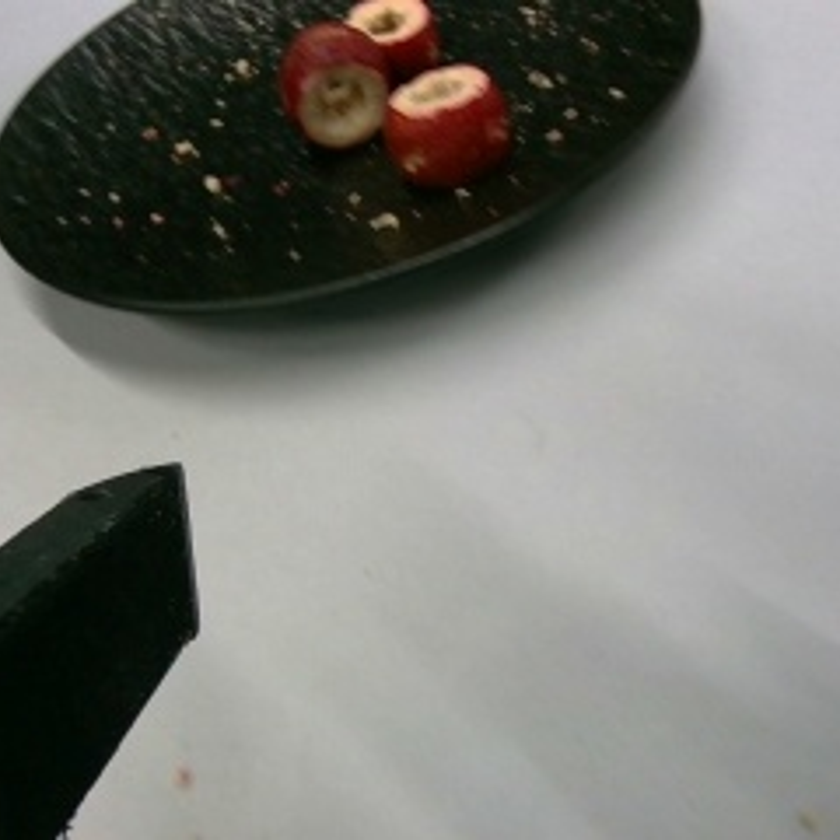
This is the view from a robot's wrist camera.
The true width of the red fruit slice seen at (446, 131) is 0.028 m.
Relative to the camera, the plate sits at a depth of 0.208 m.
